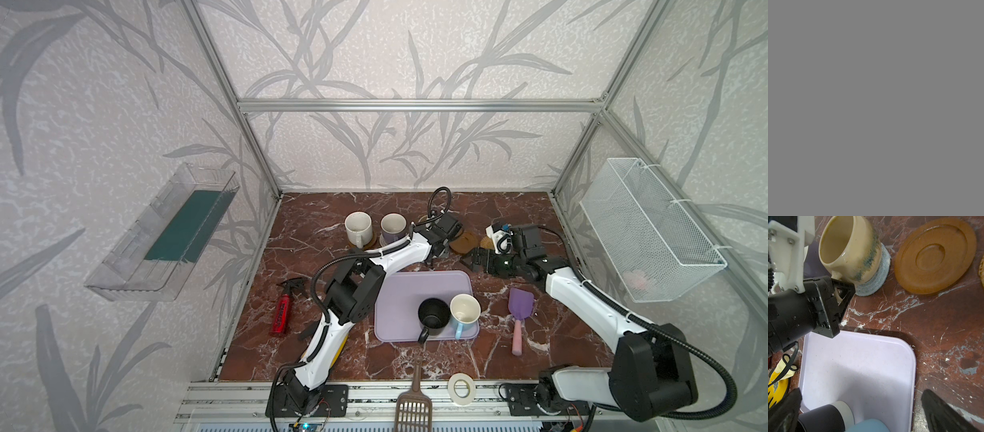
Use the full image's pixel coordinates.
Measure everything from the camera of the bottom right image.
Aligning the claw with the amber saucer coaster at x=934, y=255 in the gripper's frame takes 11.9 cm right and 9.3 cm up.
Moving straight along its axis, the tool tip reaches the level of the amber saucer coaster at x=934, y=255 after 15.0 cm.
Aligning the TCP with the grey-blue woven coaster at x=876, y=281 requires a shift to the right.
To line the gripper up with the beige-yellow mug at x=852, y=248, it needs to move 0.8 cm left.
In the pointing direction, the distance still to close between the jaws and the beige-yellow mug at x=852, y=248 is 13.5 cm.
